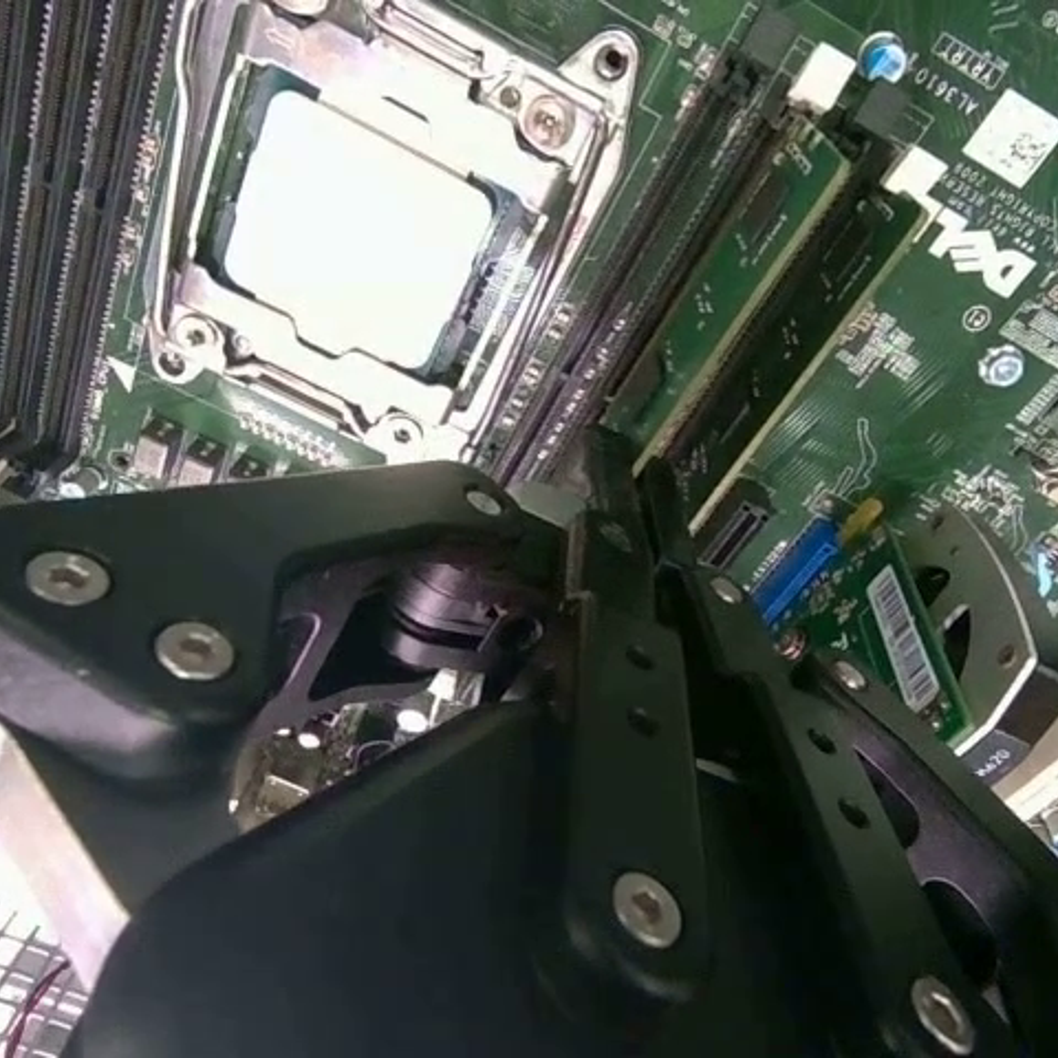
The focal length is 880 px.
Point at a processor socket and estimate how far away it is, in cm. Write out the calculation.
Pixel: (402, 186)
Endpoints: (188, 186), (576, 258)
Span in the image = √((576 − 188)² + (258 − 186)²) = 395 px
Real span ≈ 7.4 cm
Depth = focal length × real span / span in the image = 880 × 7.4 / 395 = 16.5 cm
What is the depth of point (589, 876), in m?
0.06
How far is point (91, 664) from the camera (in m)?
0.07
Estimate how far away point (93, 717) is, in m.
0.07
